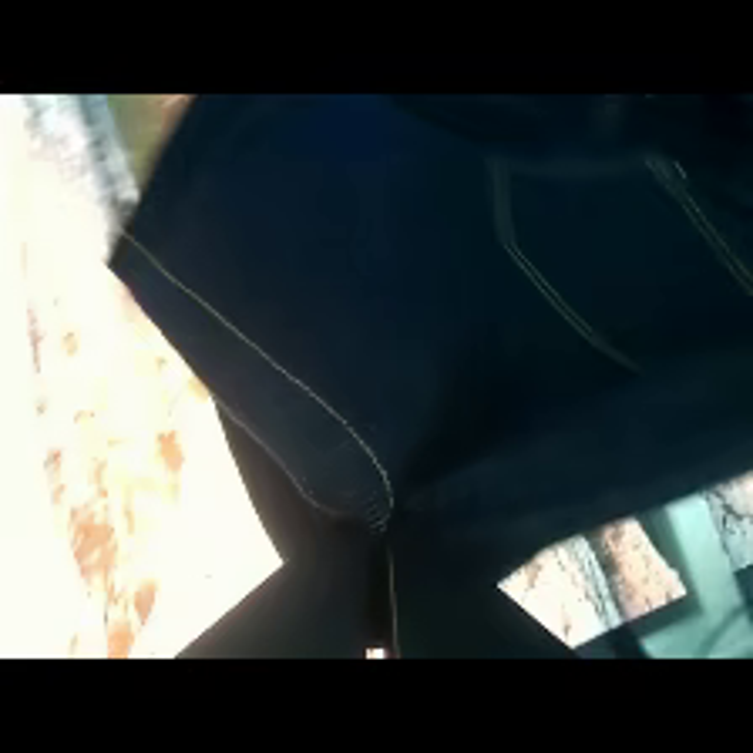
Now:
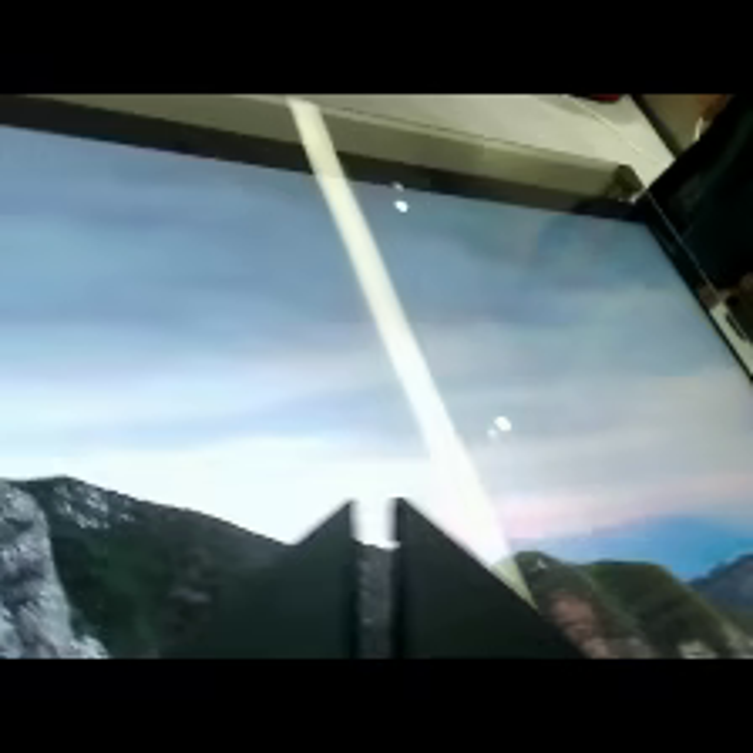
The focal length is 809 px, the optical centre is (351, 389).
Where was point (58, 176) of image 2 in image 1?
out of view
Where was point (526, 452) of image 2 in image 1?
out of view
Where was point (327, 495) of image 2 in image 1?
out of view
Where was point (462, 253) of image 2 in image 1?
out of view
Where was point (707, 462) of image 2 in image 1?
out of view
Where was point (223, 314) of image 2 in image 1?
out of view
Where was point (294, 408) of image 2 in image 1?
out of view
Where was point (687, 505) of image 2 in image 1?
out of view
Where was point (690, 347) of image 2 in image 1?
out of view
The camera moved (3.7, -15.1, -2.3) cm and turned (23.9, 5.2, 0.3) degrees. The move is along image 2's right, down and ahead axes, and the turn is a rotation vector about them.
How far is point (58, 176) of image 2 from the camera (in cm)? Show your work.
Same point in image 1: out of view, so can't triangulate
Estimated depth ≈ 71.6 cm
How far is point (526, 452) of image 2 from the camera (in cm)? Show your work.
Same point in image 1: out of view, so can't triangulate
Estimated depth ≈ 74.2 cm
